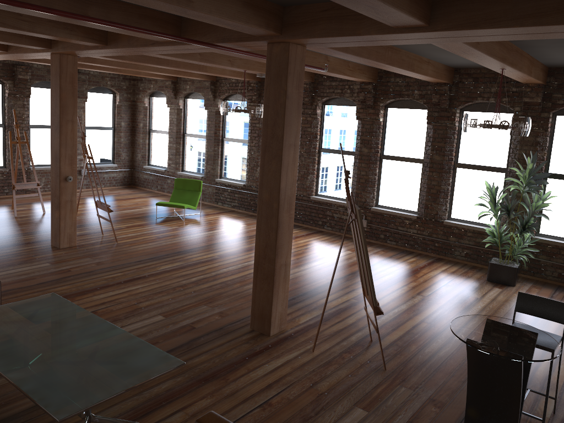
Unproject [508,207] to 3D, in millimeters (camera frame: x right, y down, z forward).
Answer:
(3394, 276, 7307)

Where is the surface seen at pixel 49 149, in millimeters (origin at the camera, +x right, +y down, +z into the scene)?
(-6004, -1017, 12589)

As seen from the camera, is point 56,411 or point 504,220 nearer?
point 56,411

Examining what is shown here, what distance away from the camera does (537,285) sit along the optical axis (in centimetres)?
767

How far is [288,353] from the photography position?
16.1 feet

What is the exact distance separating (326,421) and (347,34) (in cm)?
322

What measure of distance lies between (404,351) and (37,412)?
3450 millimetres

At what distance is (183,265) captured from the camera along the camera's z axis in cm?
750

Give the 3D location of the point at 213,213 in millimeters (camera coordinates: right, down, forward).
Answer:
(-1607, 587, 11435)

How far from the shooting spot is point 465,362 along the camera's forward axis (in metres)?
4.99

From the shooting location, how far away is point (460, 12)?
3672mm

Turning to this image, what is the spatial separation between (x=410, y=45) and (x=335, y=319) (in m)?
3.67

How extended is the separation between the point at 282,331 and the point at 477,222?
15.9 ft

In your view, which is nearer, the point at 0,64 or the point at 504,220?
the point at 504,220

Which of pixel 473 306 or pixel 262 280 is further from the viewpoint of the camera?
pixel 473 306

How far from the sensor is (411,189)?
9.37 meters

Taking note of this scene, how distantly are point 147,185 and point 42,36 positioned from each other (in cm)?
839

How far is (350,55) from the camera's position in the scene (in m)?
5.78

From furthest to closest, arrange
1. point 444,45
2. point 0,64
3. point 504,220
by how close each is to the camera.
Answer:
point 0,64 > point 504,220 > point 444,45

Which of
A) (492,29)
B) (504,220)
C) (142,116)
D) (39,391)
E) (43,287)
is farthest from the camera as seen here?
(142,116)

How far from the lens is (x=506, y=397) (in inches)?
134

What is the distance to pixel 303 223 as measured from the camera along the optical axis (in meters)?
10.8

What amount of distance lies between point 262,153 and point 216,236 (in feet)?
15.0
